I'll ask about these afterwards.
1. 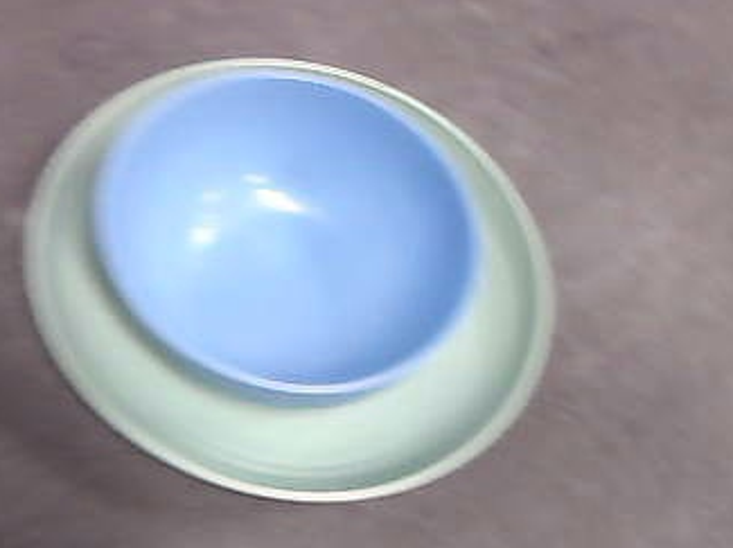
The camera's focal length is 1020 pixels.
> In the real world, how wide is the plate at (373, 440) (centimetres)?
approximately 20.9 cm
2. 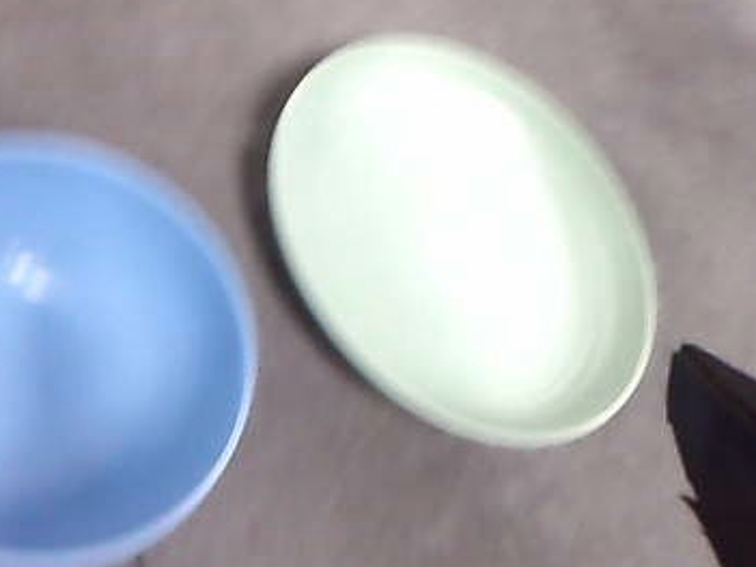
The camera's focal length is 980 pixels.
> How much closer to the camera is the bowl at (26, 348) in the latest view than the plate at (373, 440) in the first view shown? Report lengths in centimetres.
6.1 cm
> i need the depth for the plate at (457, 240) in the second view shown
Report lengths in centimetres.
approximately 45.6 cm
